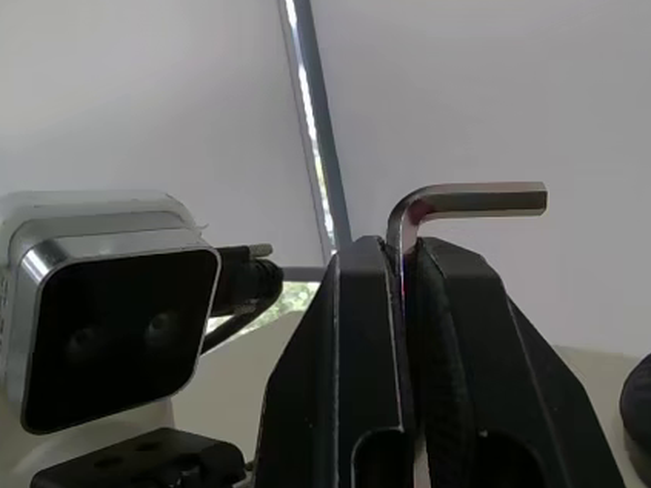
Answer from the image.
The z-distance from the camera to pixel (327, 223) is 1.050 metres.
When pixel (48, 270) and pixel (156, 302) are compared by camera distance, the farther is pixel (156, 302).
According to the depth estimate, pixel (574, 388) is 0.067 metres from the camera.
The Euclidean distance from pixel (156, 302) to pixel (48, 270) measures 0.027 metres.
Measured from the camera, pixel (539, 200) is 0.101 metres away.
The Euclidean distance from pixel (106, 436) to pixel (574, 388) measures 0.111 metres.
